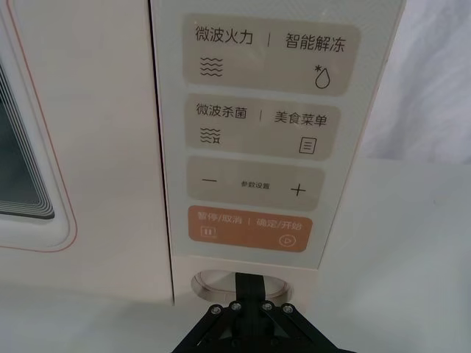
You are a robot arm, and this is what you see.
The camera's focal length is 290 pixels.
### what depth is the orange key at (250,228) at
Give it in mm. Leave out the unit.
138

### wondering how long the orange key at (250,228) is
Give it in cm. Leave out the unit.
5.8

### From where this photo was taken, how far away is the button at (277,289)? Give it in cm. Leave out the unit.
17.0

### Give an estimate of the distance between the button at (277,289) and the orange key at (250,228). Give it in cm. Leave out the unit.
5.5

